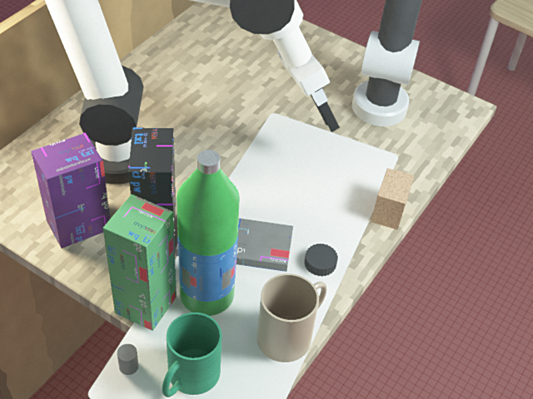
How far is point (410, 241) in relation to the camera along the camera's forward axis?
8.009 feet

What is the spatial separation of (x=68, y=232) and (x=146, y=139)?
204mm

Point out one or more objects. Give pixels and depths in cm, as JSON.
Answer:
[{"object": "box", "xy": [72, 189], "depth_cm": 126.6}]

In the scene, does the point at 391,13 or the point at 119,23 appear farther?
the point at 119,23

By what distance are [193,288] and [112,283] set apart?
0.122 m

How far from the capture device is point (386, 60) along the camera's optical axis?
4.904ft

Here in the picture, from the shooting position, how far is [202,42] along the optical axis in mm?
1735

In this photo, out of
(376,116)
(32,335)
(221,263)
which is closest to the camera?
(221,263)

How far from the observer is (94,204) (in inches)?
51.85

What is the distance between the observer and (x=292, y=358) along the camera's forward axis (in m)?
1.227

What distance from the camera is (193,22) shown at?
5.839 feet

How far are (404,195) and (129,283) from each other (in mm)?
491

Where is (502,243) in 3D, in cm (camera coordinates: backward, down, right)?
(-245.9, 13.2, 71.4)

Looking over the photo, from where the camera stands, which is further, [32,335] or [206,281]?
[32,335]

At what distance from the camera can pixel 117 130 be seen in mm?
1363

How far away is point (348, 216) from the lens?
1.434 m

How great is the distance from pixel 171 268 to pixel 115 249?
0.384 feet

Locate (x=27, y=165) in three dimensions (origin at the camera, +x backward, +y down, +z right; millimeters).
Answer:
(-1469, -61, -431)
